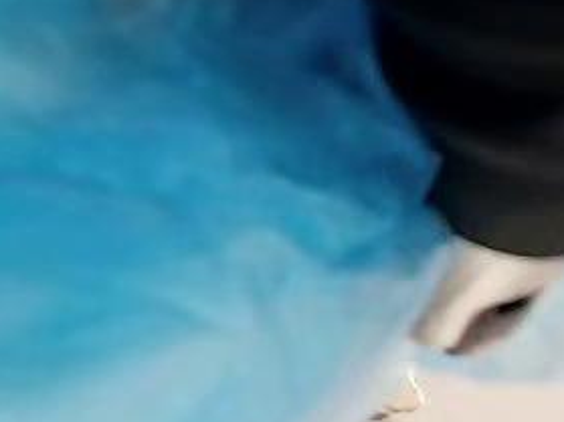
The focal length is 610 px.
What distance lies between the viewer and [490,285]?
102 millimetres

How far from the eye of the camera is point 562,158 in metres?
0.067

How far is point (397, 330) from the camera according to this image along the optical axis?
0.131m

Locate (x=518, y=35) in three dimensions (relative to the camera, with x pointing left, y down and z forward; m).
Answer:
(-0.022, -0.016, 0.057)

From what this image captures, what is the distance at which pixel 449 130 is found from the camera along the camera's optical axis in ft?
0.232

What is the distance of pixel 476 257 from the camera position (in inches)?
3.81

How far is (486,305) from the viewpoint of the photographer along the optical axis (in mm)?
111

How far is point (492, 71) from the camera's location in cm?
6.2

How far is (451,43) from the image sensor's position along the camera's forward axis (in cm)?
6.2

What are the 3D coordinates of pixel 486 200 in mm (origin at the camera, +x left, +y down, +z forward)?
(-27, -1, 81)

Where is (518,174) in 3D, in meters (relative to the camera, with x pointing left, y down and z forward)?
(-0.028, -0.004, 0.072)

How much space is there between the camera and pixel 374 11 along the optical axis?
0.222ft
